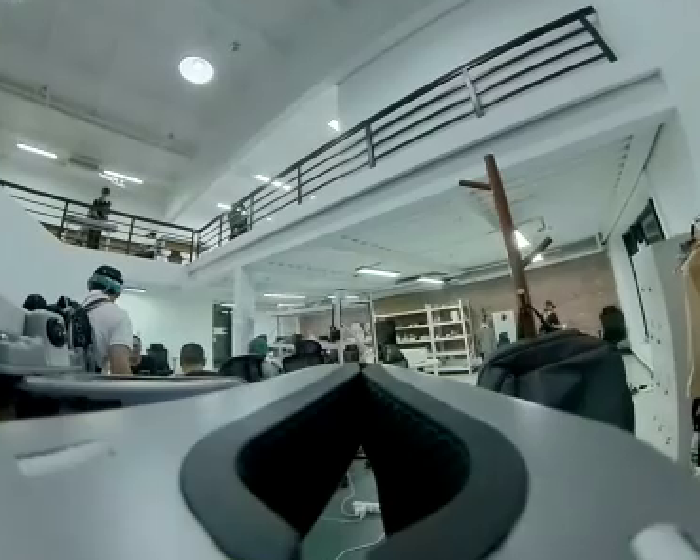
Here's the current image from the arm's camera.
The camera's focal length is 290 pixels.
Tell me the distance from the viewpoint to the spot at pixel column 427, row 50. Round it. Spell it out. -> Two hundred seventy-one centimetres
Tell me the distance from the viewpoint to the spot at pixel column 249, row 281. Round it. Spell it out. -> Four hundred fifty-nine centimetres
Tell me the distance from the viewpoint to the spot at pixel column 475, row 149. Round it. Spell it out. -> Two hundred eight centimetres
Tell me the distance from the viewpoint to the spot at pixel column 249, row 57. Round it. Spell it out. -> Three hundred ninety-three centimetres
Tell me the distance from the viewpoint to the spot at pixel column 433, row 147. Round it. Spell it out. -> Two hundred twenty-seven centimetres
Tell me the distance from the viewpoint to the spot at pixel column 422, row 109. Round it. Spell it out. -> Two hundred sixty-four centimetres
